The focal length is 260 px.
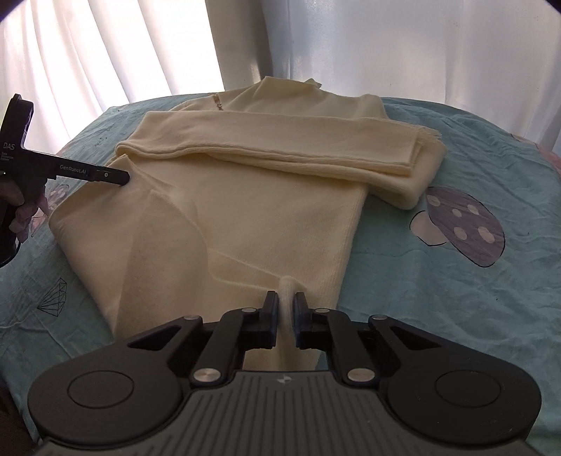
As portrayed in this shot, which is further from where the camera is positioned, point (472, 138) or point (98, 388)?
point (472, 138)

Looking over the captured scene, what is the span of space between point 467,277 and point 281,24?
50.6 cm

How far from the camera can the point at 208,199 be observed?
25.2cm

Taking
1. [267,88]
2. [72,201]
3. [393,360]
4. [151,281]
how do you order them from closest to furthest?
[393,360] < [151,281] < [72,201] < [267,88]

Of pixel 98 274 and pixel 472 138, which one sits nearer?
pixel 98 274

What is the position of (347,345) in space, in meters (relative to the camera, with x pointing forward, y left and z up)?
(0.070, -0.018, -0.031)

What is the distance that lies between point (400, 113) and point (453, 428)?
37.2cm

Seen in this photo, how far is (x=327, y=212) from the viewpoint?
0.211 m

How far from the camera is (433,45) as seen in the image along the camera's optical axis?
1.010 feet

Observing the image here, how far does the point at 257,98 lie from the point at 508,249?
0.415 meters

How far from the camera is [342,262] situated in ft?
0.577

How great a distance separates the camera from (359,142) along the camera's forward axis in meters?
0.250

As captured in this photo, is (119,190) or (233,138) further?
(233,138)

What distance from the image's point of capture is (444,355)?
0.057 metres

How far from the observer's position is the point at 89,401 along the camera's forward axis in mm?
37

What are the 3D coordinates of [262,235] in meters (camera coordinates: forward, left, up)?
(0.210, 0.018, 0.001)

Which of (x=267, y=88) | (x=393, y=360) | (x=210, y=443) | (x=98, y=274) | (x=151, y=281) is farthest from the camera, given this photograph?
(x=267, y=88)

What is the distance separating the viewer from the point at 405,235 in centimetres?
18.9

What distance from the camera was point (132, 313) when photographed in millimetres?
150

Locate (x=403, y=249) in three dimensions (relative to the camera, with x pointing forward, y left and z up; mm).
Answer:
(181, -88, -9)

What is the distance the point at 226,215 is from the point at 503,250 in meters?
0.249

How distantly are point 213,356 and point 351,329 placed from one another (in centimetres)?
4.4

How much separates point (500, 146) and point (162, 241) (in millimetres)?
400
